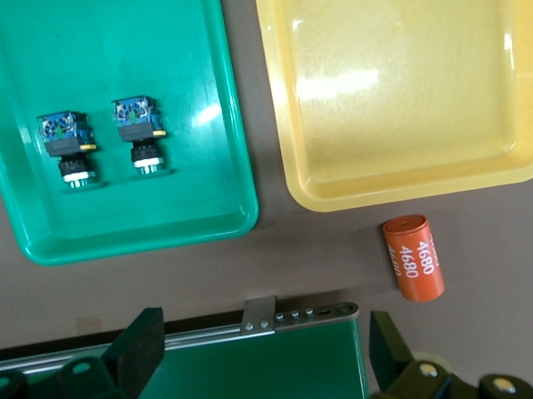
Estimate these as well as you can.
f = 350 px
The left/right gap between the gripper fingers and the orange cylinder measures 12cm right.
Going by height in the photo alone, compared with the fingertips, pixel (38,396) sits lower.
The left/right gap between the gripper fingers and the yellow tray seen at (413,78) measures 13cm right.
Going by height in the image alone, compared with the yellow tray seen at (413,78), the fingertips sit lower.
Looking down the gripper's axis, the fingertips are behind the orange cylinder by 18cm.
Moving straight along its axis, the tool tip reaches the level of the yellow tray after 20cm.
